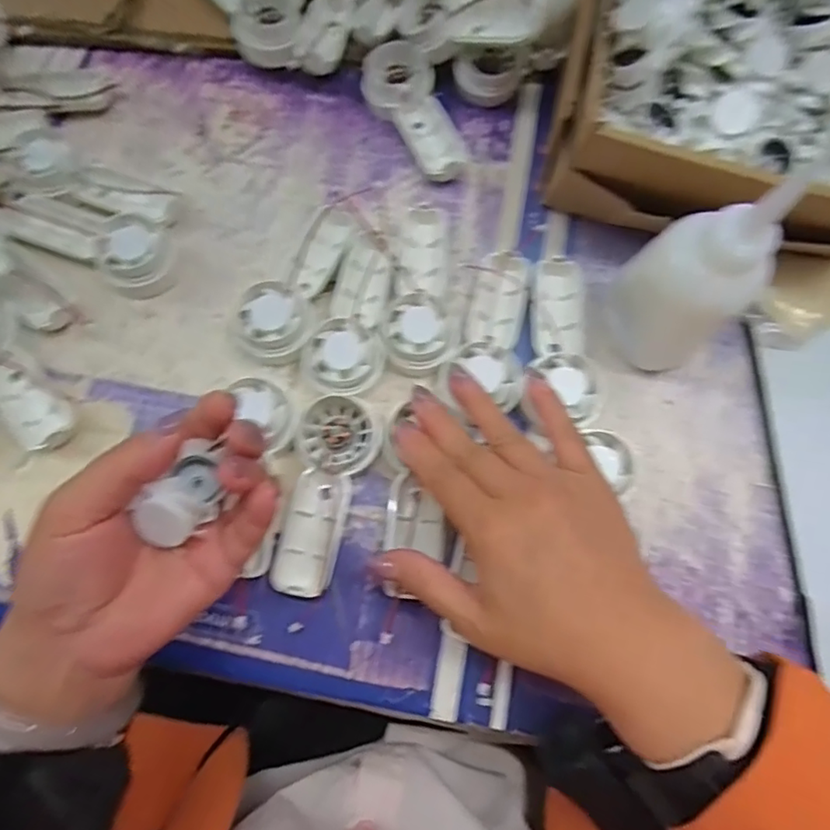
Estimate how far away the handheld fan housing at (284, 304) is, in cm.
34.6
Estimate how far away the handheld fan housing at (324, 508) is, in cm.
31.3
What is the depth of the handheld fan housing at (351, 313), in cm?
33.7
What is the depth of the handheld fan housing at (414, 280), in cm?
35.1
